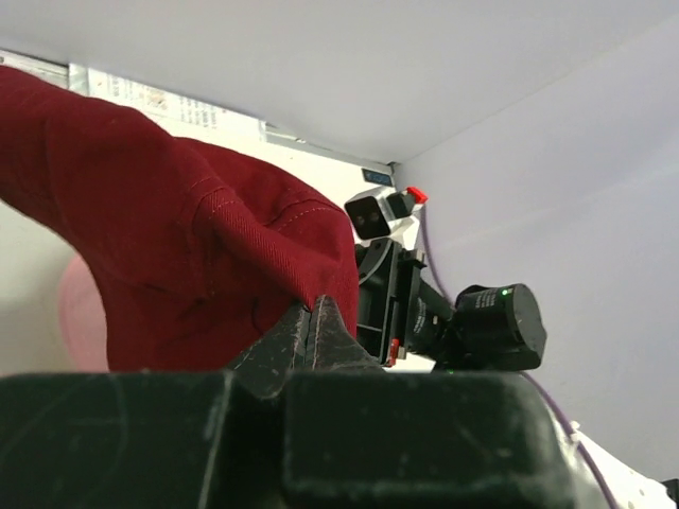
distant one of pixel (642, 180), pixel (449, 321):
pixel (642, 180)
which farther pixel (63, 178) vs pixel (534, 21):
pixel (534, 21)
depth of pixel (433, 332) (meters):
0.367
